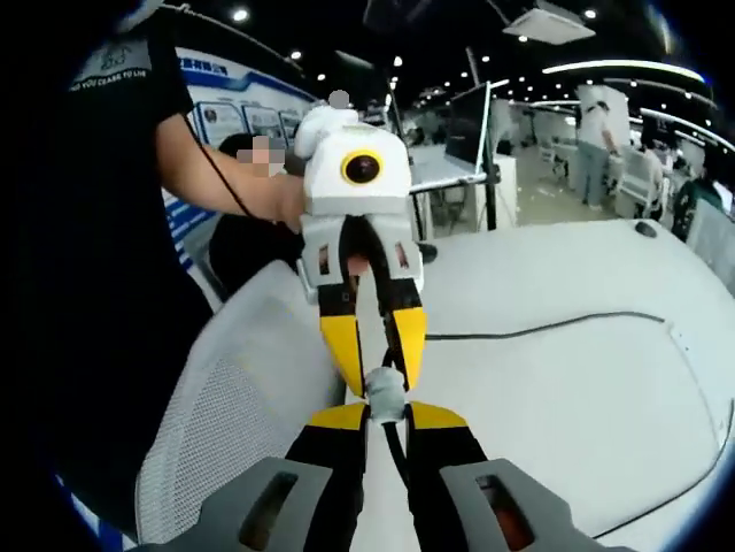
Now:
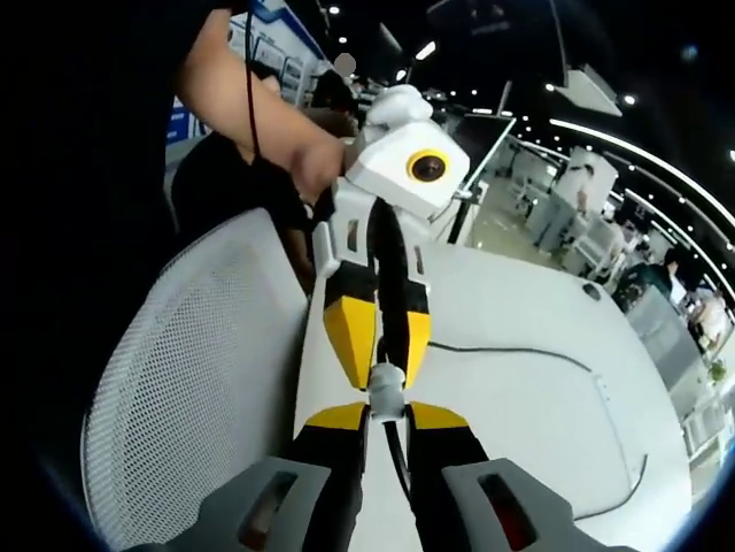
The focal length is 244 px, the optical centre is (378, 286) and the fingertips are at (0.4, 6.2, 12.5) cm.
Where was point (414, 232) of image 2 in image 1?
[393, 231]
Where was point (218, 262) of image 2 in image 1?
[245, 320]
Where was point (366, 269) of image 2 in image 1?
[342, 286]
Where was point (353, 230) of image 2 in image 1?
[325, 255]
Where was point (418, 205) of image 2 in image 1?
[384, 203]
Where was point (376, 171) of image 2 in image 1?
[323, 196]
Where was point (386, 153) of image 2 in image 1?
[320, 177]
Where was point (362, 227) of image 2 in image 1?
[333, 248]
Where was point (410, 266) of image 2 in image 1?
[391, 265]
